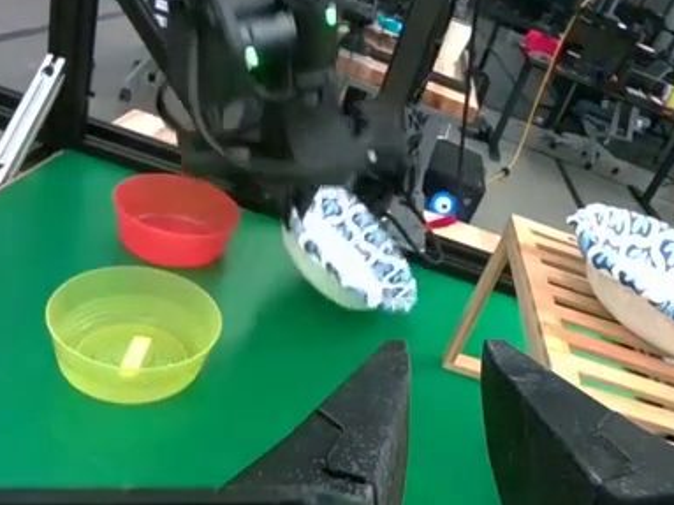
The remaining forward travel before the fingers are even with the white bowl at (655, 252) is three hundred eleven millimetres.
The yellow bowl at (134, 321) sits four hundred thirty-seven millimetres from the gripper's fingertips.
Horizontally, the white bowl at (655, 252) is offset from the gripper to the right.
